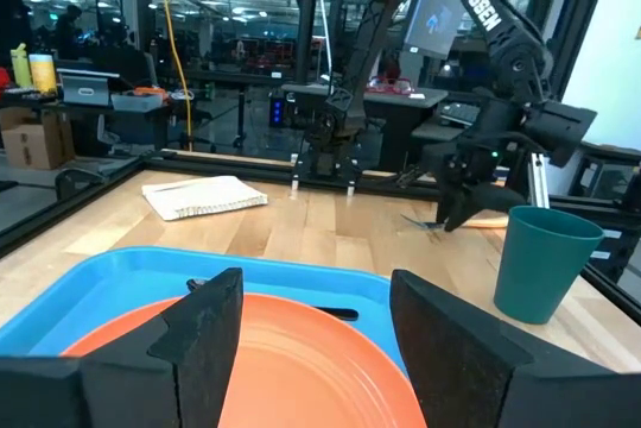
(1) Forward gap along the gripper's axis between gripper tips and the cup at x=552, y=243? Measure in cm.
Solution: It's 24.5 cm.
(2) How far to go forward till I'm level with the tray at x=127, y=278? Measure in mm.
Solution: Roughly 274 mm.
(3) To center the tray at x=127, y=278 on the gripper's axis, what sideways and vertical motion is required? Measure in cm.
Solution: It's 17.8 cm to the left and 15.0 cm down.
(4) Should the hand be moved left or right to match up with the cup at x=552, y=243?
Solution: Right, I think.
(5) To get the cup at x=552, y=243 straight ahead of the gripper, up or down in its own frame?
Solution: In the gripper frame, pointing straight at the cup at x=552, y=243 requires the gripper to move down.
